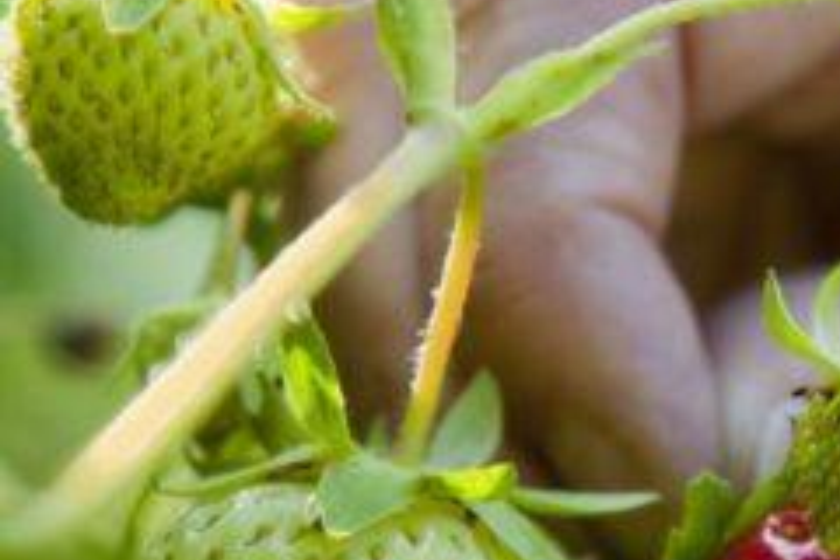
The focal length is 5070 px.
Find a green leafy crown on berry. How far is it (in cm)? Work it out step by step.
Position in the image: (390, 474)
Endpoints: (222, 411), (645, 505)
Apparent size = √((645 - 222)² + (505 - 411)²) = 433 px
Real size ≈ 2.5 cm
Depth = focal length · real size / apparent size = 5070 · 2.5 / 433 = 29.3 cm
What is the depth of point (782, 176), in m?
0.42
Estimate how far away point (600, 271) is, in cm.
33.9
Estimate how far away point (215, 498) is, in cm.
29.6
